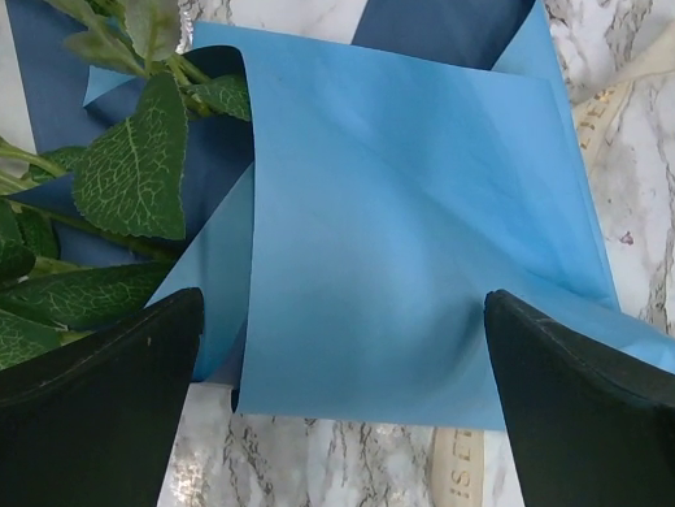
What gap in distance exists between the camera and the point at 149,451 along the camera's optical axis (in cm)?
11.7

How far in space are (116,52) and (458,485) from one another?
0.728ft

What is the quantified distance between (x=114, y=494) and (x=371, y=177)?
102 millimetres

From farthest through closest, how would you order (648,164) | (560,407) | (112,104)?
(648,164) > (112,104) > (560,407)

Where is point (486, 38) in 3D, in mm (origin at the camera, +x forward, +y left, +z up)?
(231, -70, 101)

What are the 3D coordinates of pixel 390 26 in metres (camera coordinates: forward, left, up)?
(0.221, -0.023, 0.101)

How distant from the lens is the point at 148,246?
0.18 metres

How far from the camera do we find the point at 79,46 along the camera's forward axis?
0.558 feet

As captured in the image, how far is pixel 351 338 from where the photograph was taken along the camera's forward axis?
0.14 m

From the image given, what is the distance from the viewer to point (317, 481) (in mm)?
221

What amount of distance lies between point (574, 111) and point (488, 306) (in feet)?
0.48

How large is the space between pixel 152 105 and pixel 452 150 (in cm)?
12.1

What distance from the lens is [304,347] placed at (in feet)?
0.47

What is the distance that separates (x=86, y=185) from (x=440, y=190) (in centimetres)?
12.9

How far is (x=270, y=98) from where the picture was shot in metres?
0.15

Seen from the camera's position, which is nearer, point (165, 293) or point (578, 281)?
point (165, 293)

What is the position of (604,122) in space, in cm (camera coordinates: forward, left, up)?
(24.6, -13.4, 6.6)

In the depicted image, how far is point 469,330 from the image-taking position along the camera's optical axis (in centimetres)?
15.8

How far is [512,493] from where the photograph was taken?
0.25m

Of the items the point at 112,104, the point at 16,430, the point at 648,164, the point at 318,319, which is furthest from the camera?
the point at 648,164

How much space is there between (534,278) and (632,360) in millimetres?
112

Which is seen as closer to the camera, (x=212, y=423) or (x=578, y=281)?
(x=212, y=423)

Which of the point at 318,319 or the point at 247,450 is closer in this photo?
the point at 318,319
